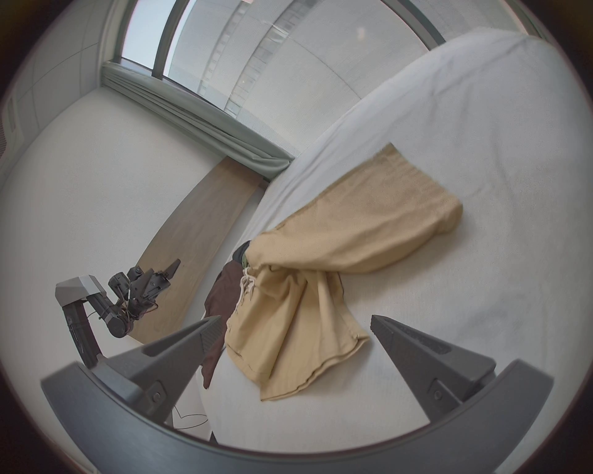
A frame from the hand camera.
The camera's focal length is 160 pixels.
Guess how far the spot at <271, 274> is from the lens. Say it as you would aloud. twenty-four centimetres
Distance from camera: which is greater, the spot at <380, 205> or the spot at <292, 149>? the spot at <292, 149>
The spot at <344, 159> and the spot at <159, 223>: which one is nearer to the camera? the spot at <344, 159>
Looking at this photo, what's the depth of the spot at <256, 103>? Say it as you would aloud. ninety-eight centimetres
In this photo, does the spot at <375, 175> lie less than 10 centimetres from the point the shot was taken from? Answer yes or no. no
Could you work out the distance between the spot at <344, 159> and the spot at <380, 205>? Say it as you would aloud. twenty-seven centimetres
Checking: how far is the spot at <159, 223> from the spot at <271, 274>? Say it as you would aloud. one hundred two centimetres
